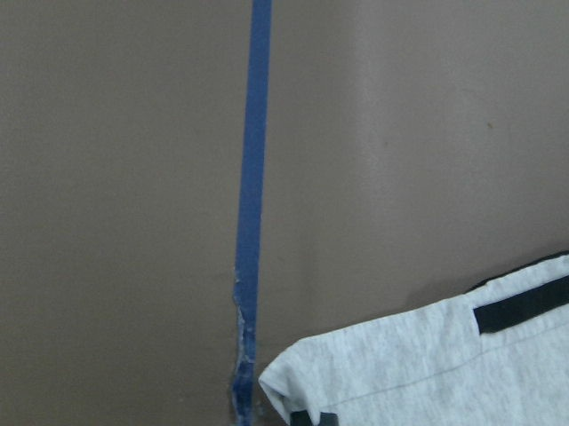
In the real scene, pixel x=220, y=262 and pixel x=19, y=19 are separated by 14.9 cm, point to point.
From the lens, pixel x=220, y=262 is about 17.3 cm away.
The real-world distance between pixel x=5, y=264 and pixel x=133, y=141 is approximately 7.0 cm.
